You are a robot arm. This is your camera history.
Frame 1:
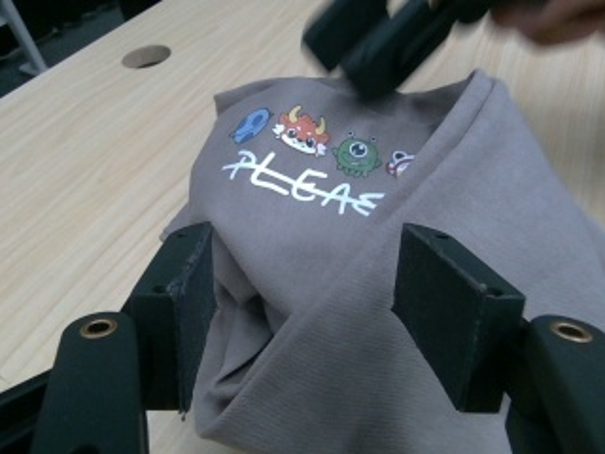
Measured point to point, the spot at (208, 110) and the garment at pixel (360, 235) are 24 cm apart.
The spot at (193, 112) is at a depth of 32 cm.
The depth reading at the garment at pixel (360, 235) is 12 cm.
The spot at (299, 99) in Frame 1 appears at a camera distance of 16 cm.
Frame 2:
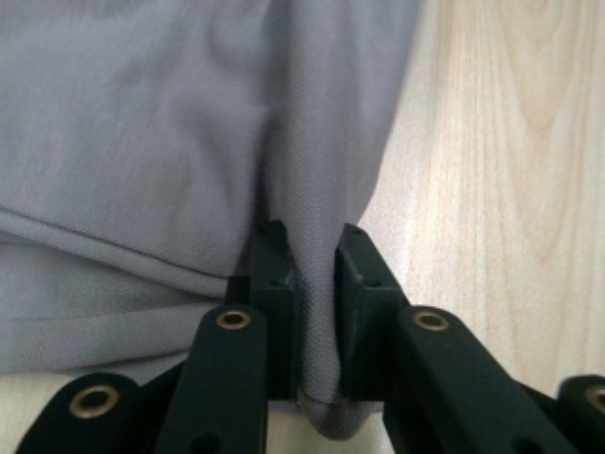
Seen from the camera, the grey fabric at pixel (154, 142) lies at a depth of 10 cm.
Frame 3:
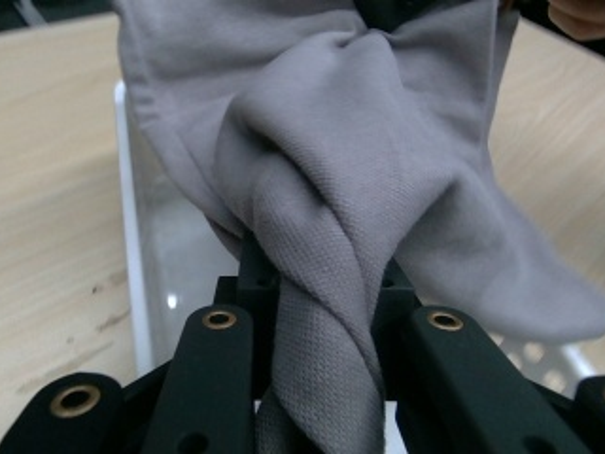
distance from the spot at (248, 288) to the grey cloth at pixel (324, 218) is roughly 2 cm
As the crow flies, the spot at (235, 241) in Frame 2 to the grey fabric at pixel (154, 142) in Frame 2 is 3 cm.
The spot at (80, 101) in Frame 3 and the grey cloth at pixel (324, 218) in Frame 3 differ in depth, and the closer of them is the grey cloth at pixel (324, 218) in Frame 3.
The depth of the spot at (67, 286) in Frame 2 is 9 cm.
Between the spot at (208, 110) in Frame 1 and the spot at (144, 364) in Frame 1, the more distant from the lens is the spot at (208, 110) in Frame 1.
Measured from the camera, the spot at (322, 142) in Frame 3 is 8 cm away.
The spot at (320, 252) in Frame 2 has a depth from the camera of 9 cm.
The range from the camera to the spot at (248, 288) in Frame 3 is 8 cm.
